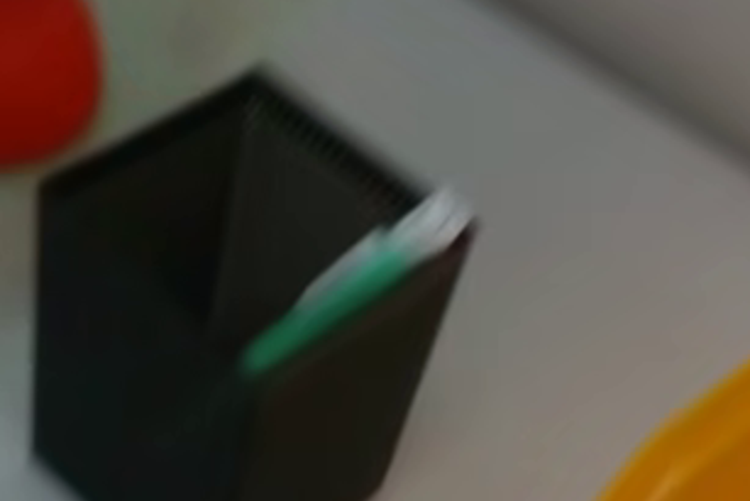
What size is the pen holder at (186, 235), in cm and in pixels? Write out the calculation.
Physical size ≈ 11.4 cm
Edges: (68, 482), (380, 165)
Size in pixels = √((380 - 68)² + (482 - 165)²) = 445 px
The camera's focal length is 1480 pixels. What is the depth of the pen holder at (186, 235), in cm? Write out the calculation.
Depth = focal length · physical size / size in pixels = 1480 · 11.4 / 445 = 37.9 cm
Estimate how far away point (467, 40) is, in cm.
56.0
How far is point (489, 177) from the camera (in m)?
0.51
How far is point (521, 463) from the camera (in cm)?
43.2
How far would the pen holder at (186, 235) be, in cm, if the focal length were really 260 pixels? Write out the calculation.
Depth = focal length · physical size / size in pixels = 260 · 11.4 / 445 = 6.7 cm
